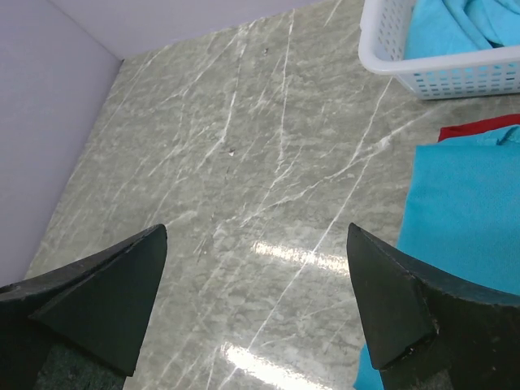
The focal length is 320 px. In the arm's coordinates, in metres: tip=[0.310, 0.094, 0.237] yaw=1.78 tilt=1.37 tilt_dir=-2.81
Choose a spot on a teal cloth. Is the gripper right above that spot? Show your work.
Teal cloth: pixel (461, 221)
Going straight down, the gripper lands at: (379, 297)
Gap right in the picture ≈ 0.086 m
Gap up in the picture ≈ 0.033 m
Picture right, in the arm's axes = (cos(yaw), sin(yaw)) = (cos(1.78), sin(1.78)) = (-0.208, 0.978)
Picture up, in the arm's axes = (-sin(yaw), cos(yaw)) = (-0.978, -0.208)
Move = gap right × picture right + gap up × picture up = 0.086 × (-0.208, 0.978) + 0.033 × (-0.978, -0.208) = (-0.050, 0.077) m
New position = tip + move = (0.310, 0.094) + (-0.050, 0.077) = (0.260, 0.171) m
Length of the move = √((-0.050)² + 0.077²) = 0.092 m
Lined up (within 0.02 m)? 0.092 ≥ 0.02, so no
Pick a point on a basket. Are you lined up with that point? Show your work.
Basket: pixel (484, 72)
Going straight down, the gripper lands at: (379, 297)
Gap right in the picture ≈ 0.137 m
Gap up in the picture ≈ 0.173 m
Picture right, in the arm's axes = (cos(yaw), sin(yaw)) = (cos(1.78), sin(1.78)) = (-0.208, 0.978)
Picture up, in the arm's axes = (-sin(yaw), cos(yaw)) = (-0.978, -0.208)
Move = gap right × picture right + gap up × picture up = 0.137 × (-0.208, 0.978) + 0.173 × (-0.978, -0.208) = (-0.198, 0.098) m
New position = tip + move = (0.310, 0.094) + (-0.198, 0.098) = (0.112, 0.192) m
Length of the move = √((-0.198)² + 0.098²) = 0.221 m
Lined up (within 0.02 m)? 0.221 ≥ 0.02, so no
